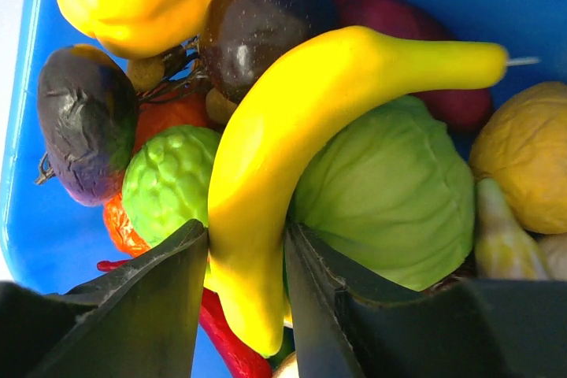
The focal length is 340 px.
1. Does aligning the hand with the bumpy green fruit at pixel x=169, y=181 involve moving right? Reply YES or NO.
NO
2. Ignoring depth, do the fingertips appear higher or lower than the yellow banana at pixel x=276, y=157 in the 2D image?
lower
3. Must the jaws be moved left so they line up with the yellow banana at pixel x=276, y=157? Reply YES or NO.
NO
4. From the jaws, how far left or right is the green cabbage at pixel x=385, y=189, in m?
right 0.050 meters
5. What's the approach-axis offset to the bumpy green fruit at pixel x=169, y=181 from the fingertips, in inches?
0.8 inches
